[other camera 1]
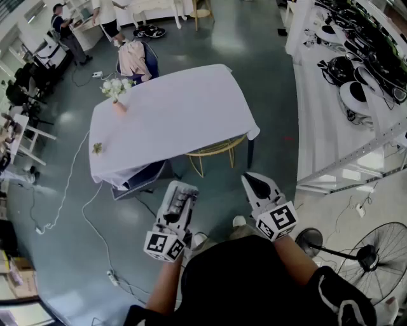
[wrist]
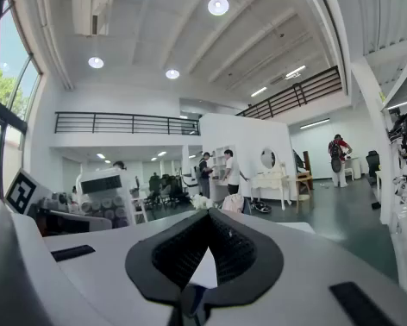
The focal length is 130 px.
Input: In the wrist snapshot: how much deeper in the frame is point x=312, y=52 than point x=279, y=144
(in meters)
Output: ~0.58 m.
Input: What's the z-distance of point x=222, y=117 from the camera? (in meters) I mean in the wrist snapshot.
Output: ~4.63 m.
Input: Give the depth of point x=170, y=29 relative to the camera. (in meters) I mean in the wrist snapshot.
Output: ~3.22 m.
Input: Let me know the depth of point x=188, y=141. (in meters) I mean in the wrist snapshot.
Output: ~5.56 m.
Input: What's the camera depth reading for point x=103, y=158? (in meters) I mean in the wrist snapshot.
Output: ~4.98 m.
